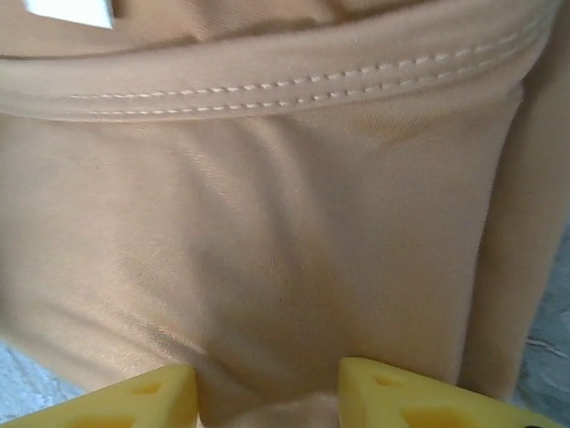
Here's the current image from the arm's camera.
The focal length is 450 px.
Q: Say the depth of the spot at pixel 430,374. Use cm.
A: 9.1 cm.
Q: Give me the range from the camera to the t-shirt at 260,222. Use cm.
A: 9.0 cm.
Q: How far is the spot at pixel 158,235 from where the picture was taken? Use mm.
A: 99 mm.
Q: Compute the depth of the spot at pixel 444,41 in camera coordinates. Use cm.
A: 7.3 cm.
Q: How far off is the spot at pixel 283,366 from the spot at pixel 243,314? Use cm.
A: 1.5 cm.
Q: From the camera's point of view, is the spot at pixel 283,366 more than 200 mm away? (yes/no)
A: No.
